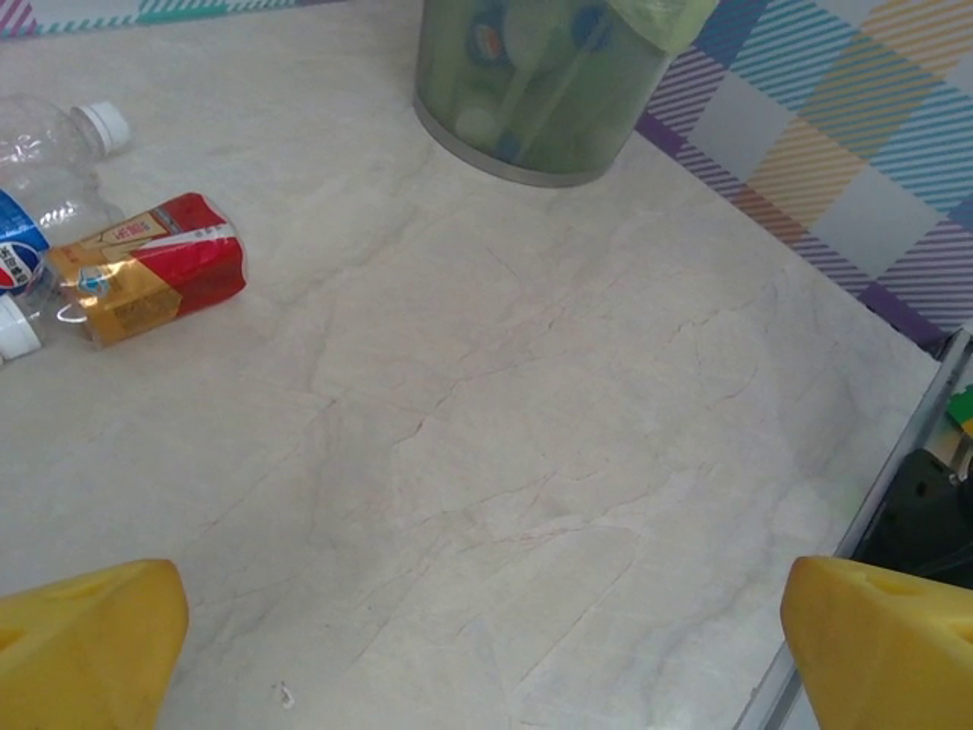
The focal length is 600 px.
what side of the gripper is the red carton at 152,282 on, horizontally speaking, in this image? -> Left
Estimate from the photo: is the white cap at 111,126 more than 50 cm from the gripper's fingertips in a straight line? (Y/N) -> N
